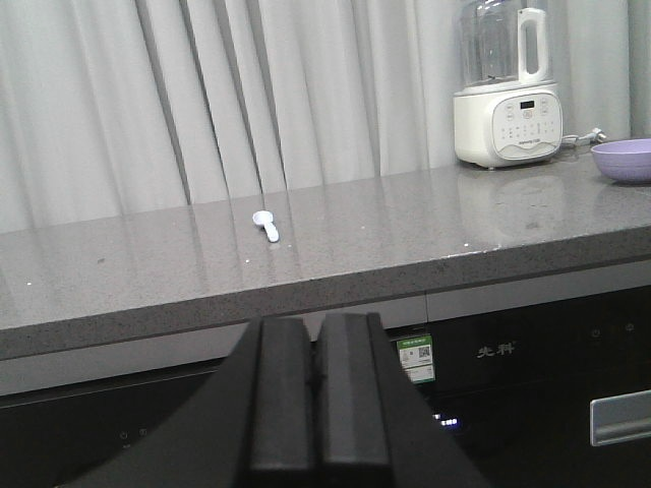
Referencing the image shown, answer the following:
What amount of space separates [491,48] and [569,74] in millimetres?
286

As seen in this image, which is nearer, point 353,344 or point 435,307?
point 353,344

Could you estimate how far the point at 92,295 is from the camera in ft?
2.22

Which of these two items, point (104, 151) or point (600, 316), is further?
point (104, 151)

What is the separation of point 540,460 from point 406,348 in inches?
10.75

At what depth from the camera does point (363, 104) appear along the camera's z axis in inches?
47.35

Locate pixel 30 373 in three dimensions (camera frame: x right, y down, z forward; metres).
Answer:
(-0.347, 0.184, 0.622)

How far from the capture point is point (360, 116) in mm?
1199

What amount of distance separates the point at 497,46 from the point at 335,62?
35.7cm

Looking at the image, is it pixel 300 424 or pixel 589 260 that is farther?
pixel 589 260

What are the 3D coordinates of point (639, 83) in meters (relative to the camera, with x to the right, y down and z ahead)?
(0.805, -0.347, 1.233)

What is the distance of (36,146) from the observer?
119.1 cm

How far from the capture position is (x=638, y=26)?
1202mm

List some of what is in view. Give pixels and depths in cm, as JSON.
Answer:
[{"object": "bowl", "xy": [623, 159], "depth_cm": 78.1}, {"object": "spoon", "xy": [267, 225], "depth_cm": 84.3}]

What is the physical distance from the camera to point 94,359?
626mm

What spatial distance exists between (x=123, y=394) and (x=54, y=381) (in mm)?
86

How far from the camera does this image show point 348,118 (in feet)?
3.94

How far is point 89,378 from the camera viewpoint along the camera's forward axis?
2.072 ft
